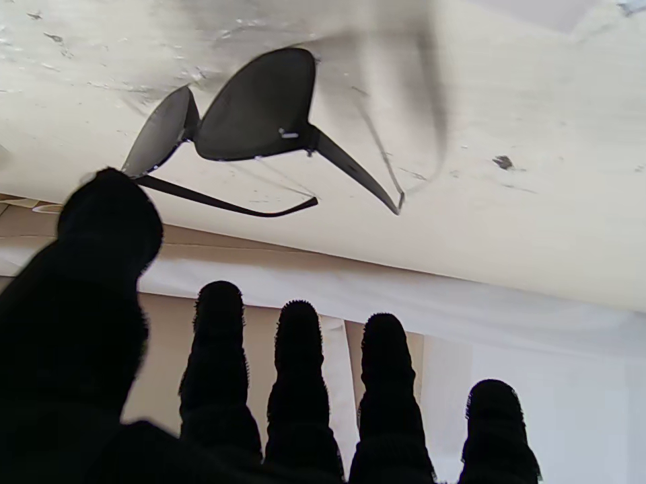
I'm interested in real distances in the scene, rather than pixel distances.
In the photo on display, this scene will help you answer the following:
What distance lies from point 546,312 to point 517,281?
56mm

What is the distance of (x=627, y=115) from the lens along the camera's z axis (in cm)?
14.7

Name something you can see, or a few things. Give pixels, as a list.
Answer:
- glasses [251, 121]

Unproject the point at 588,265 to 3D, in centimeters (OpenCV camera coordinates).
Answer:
(22.3, 2.0, 30.7)

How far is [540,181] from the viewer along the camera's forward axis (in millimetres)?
207

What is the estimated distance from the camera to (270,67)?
154mm

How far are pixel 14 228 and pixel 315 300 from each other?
599mm

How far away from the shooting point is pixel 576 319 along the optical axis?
40.3cm

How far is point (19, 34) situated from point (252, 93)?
15.0cm

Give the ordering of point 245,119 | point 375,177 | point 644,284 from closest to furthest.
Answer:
point 245,119, point 375,177, point 644,284

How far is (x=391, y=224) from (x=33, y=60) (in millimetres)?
274

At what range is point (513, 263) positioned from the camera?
35.1 cm

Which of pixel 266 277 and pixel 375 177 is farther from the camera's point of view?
pixel 266 277

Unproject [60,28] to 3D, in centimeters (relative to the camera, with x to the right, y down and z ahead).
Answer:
(-13.0, -10.6, 18.1)

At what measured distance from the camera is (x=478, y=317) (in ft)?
1.395

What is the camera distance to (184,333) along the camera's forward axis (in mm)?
482

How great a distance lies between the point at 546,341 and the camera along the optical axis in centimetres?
40.5

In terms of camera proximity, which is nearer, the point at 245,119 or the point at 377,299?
the point at 245,119
